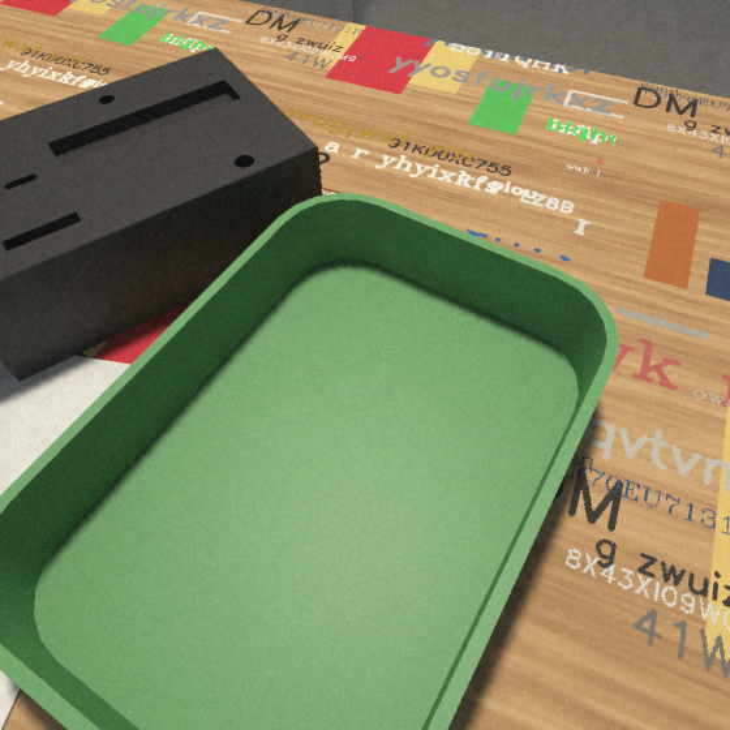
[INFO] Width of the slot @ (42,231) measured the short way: 0.8 cm
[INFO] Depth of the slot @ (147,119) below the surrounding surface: 0.9 cm
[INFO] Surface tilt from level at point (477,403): 0°
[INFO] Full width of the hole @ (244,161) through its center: 1.1 cm
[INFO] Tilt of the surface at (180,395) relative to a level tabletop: 89°
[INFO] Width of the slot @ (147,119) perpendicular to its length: 2.4 cm
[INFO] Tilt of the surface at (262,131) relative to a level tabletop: 0°
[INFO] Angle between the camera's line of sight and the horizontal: 56°
